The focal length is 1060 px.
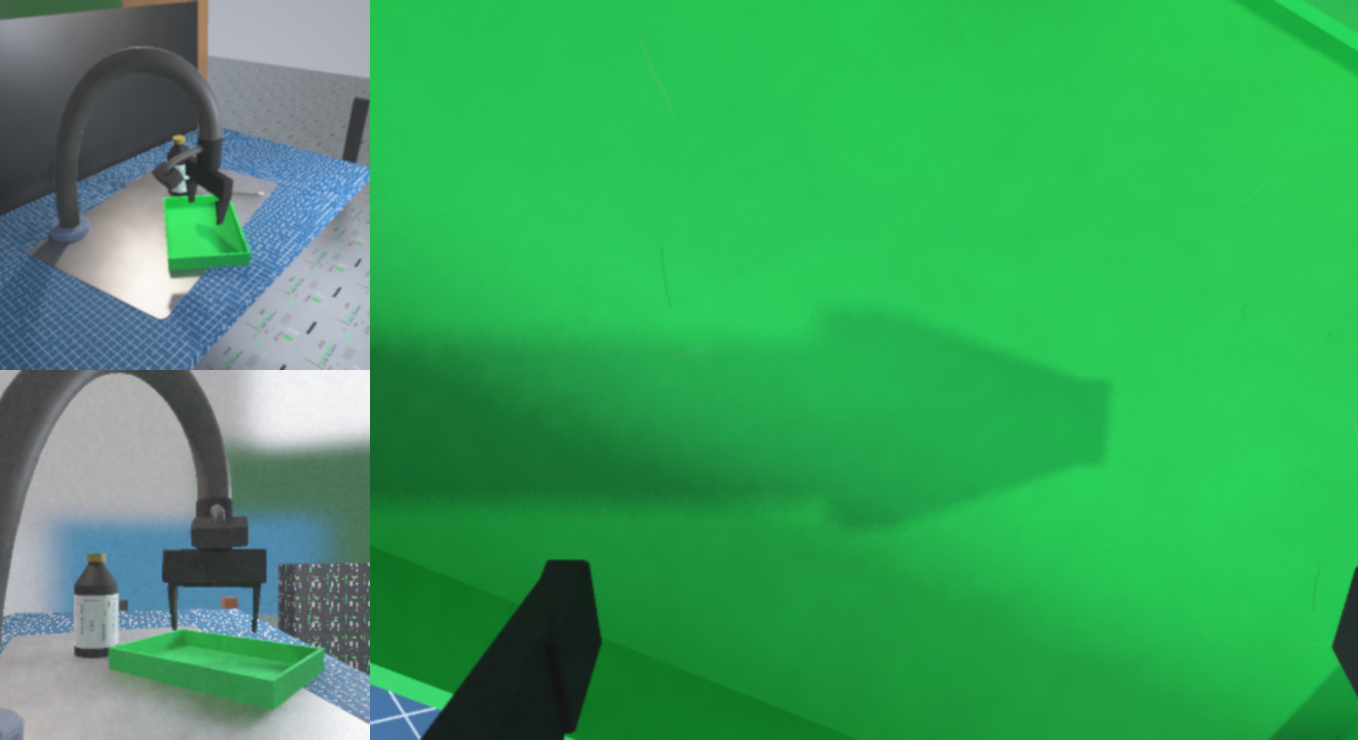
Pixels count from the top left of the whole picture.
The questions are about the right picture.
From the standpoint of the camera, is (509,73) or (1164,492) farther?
(1164,492)

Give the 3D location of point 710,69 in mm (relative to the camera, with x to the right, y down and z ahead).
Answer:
(-24, -46, 164)

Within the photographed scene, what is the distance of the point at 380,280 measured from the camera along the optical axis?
0.179 m

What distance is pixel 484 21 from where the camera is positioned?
16.1cm

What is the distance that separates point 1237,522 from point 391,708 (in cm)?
17.9

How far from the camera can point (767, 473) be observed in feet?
0.643

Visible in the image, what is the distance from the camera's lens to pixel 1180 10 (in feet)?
0.526

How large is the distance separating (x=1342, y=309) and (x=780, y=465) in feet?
0.333

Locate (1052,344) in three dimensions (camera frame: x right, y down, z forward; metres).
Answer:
(0.033, -0.004, 0.184)

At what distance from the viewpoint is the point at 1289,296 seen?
0.181 m

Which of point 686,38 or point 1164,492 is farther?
point 1164,492

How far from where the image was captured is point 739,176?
17.1cm

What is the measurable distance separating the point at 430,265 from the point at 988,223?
0.306 ft

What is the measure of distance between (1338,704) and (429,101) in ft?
0.678

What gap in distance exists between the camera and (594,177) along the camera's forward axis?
0.171 meters

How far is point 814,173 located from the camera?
0.171 m
